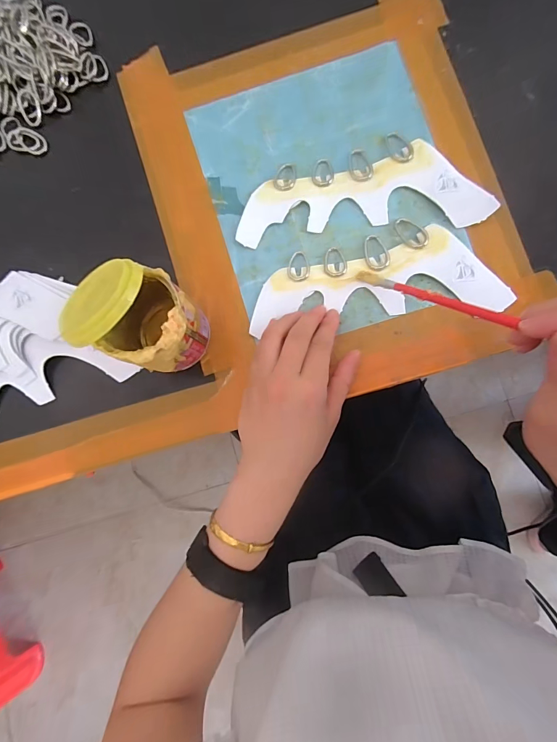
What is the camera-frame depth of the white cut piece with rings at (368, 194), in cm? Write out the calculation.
Edge pixels: (236, 230), (500, 204)
Actual size across the line of sight ≈ 23.5 cm
Size in the image = √((500 − 236)² + (230 − 204)²) = 265 px
Focal length ≈ 350 px
Depth = focal length × actual size ÷ size in the image = 350 × 23.5 ÷ 265 = 31.0 cm
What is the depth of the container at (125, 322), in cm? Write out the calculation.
Edge pixels: (68, 299), (209, 343)
Actual size across the line of sight ≈ 11.0 cm
Size in the image = √((209 − 68)² + (343 − 299)²) = 148 px
Depth = focal length × actual size ÷ size in the image = 350 × 11.0 ÷ 148 = 26.0 cm
